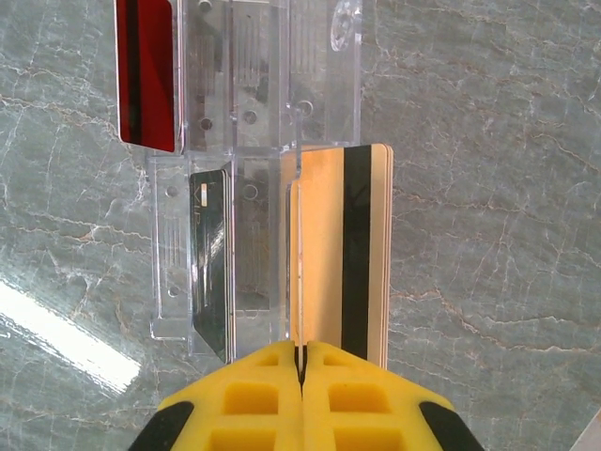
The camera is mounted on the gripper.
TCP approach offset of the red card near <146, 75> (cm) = 11.5
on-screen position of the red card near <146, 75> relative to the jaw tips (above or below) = above
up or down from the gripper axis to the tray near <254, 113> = up
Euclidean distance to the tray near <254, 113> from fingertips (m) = 0.165
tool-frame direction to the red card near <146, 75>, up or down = up
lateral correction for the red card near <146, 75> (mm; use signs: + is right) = -75
